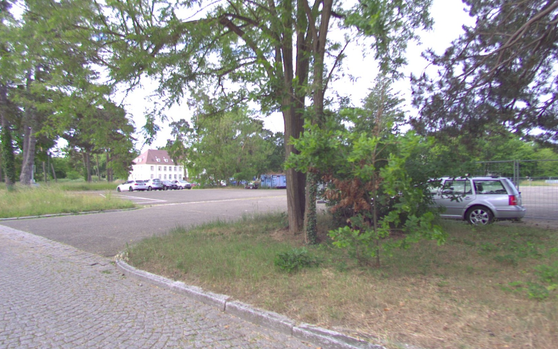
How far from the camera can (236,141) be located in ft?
150

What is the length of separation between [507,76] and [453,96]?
1.07 meters

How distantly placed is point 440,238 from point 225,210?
1086 centimetres

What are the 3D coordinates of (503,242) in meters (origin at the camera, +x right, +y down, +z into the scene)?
(4.79, 1.40, 7.76)

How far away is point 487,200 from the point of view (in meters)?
9.97

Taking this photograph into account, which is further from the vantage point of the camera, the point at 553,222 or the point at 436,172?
the point at 553,222

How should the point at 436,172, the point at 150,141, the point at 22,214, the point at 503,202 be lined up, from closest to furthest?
the point at 150,141
the point at 436,172
the point at 503,202
the point at 22,214

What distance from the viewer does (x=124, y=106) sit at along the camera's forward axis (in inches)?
282

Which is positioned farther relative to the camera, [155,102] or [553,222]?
[553,222]

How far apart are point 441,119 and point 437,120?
75 cm

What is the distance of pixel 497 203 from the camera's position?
32.3ft

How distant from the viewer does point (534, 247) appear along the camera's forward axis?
22.9ft

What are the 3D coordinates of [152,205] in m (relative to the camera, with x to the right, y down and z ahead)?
(-7.90, 1.85, 20.88)

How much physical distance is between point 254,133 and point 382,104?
38694mm

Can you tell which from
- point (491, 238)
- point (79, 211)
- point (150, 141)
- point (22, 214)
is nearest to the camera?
point (150, 141)

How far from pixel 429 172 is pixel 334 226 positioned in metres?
2.36

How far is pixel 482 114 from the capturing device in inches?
322

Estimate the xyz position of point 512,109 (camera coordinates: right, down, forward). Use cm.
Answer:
(543, -147, 844)

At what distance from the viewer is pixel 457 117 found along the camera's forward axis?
23.5 feet

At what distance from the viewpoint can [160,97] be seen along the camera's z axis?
618cm

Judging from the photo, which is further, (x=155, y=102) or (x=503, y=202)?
(x=503, y=202)

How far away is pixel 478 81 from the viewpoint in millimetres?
7726

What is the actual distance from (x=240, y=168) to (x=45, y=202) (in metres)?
28.8
